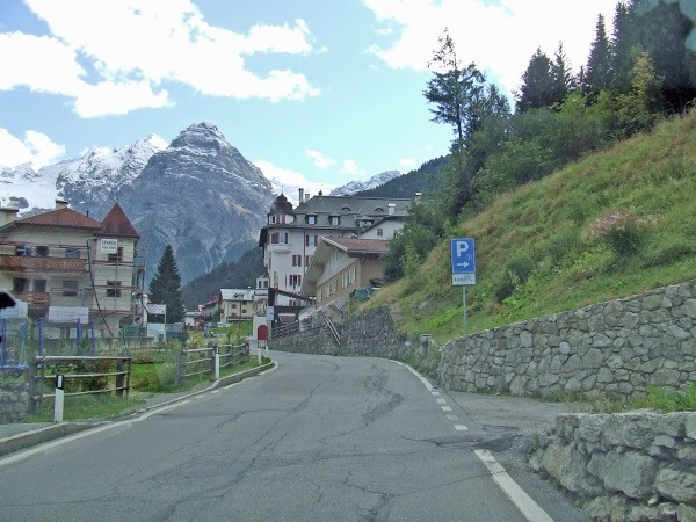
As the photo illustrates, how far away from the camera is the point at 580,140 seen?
130ft

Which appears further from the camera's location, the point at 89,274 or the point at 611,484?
the point at 89,274

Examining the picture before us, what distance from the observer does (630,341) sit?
13875mm

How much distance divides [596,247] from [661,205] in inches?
87.5

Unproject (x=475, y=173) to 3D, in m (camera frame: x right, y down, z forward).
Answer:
(9.17, -6.32, 53.00)

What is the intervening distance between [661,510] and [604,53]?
2183 inches

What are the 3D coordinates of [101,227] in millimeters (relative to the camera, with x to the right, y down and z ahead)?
(-7484, -1004, 22297)

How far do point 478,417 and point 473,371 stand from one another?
5.63 m

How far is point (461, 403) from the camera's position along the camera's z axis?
15.4m

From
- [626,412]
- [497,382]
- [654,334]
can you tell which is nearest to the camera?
[626,412]

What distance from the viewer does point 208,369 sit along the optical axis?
22.9 m

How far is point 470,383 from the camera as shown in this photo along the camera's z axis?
60.5 feet

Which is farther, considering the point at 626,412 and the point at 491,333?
the point at 491,333

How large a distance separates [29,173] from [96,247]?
23.2 m

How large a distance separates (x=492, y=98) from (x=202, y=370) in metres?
43.7

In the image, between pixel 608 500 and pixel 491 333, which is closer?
pixel 608 500

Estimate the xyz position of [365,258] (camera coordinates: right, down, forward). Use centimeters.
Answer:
(148, -24, 6059)

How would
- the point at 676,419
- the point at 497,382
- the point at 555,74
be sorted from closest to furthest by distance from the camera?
the point at 676,419, the point at 497,382, the point at 555,74

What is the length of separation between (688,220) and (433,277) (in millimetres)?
20133

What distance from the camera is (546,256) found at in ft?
77.1

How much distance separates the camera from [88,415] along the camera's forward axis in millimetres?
13383

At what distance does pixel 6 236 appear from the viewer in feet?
55.7

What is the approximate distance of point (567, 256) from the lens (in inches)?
865
